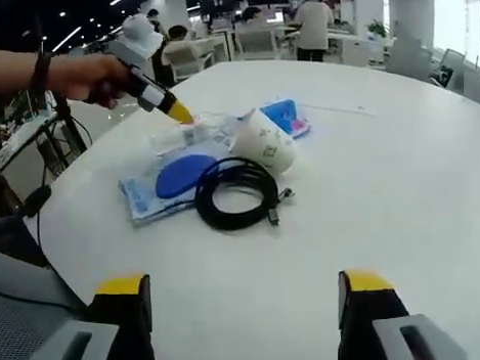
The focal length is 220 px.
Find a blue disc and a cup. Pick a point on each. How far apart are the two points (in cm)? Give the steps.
Blue disc: at (167, 181), depth: about 32.6 cm
Cup: at (265, 145), depth: about 28.0 cm
Gap in the image plane: about 15.5 cm
Depth gap = 32.6 - 28.0 = 4.6 cm
Straight-line distance = sqrt(gap in the image plane^2 + depth gap^2) = sqrt(15.5^2 + 4.6^2) = 16.2 cm
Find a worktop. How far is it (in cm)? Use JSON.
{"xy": [403, 177], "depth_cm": 27.9}
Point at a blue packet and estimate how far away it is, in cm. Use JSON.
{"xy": [284, 116], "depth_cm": 40.6}
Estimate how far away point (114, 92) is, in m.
0.270
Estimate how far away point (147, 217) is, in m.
0.276
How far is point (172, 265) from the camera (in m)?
0.228
